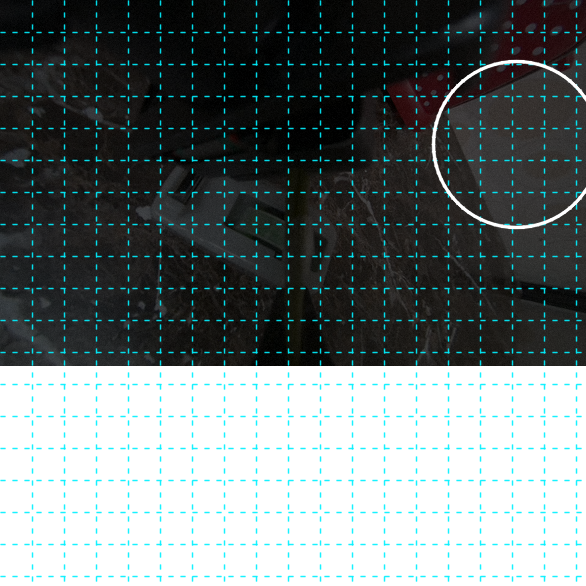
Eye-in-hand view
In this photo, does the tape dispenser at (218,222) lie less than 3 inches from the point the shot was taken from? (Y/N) N
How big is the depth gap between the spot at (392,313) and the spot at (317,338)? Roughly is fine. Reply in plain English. The range offset of the spot at (392,313) beyond the spot at (317,338) is 7 inches.
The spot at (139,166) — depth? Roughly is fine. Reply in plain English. The camera is separated from the spot at (139,166) by 5 inches.
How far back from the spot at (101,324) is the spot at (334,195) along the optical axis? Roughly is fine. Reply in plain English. The distance from the camera to the spot at (334,195) minus the distance to the spot at (101,324) comes out to 4 inches.
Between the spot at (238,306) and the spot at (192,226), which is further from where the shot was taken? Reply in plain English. Of the two, the spot at (192,226) and the spot at (238,306), the farther is the spot at (238,306).
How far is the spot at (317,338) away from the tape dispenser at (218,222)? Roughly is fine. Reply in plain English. In the real scene, the spot at (317,338) and the tape dispenser at (218,222) are separated by 3 inches, point to point.
